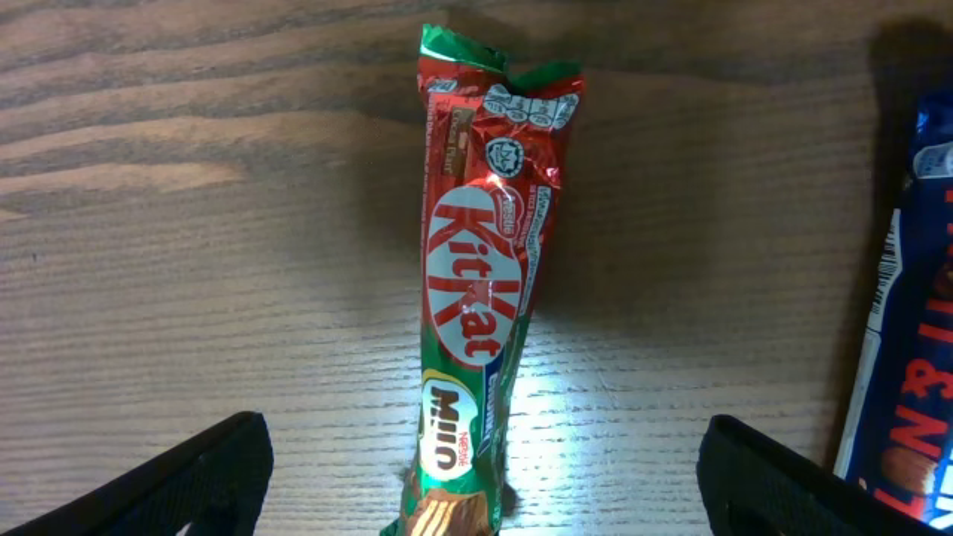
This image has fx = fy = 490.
tool tip to the red-and-green KitKat Milo bar @ (484,283), distance please
Report lengths in centimeters. 3.3 centimetres
